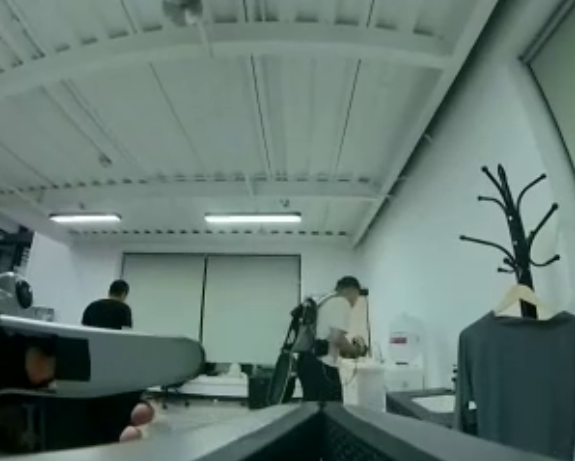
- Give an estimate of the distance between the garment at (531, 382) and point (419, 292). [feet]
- I'd say 6.7 feet.
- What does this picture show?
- A white-walled room with two people in the background, a black coat stand with a dark top hanging by it on the right, and part of a gripper or device in the foreground.
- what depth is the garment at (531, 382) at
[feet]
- Somewhere near 2.0 feet.
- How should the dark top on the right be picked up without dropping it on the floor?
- Lift it by its hanger's hook
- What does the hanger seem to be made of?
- Light-coloured wood
